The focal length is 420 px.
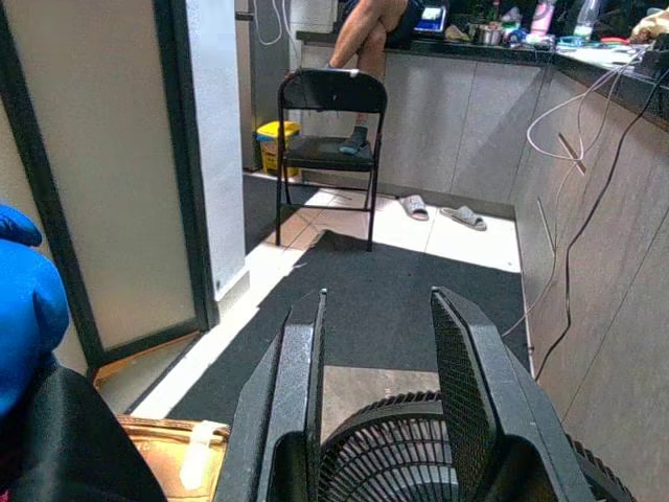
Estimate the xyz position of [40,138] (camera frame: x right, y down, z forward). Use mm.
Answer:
(-558, -203, 794)

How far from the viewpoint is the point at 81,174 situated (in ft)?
2.831

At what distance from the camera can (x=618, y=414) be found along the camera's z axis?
2.078ft

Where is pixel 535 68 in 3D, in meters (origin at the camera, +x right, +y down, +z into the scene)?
(0.784, -0.701, 1.666)

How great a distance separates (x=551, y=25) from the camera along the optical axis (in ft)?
6.200

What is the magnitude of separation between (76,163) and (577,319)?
107.9 cm

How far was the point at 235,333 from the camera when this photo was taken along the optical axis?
4.066 ft

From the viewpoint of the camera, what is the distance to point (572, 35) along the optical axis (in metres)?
1.826

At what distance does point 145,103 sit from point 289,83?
2.031ft

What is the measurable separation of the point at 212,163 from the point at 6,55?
452 mm

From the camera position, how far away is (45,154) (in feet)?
2.652

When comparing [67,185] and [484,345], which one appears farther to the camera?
[67,185]

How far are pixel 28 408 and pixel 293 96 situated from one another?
137.0 centimetres

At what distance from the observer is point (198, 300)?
1.193m

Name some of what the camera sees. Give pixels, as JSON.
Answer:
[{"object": "black folding chair", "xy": [329, 130]}]

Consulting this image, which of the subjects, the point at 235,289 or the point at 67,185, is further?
the point at 235,289

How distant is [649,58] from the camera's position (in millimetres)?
763

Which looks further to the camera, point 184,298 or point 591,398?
point 184,298
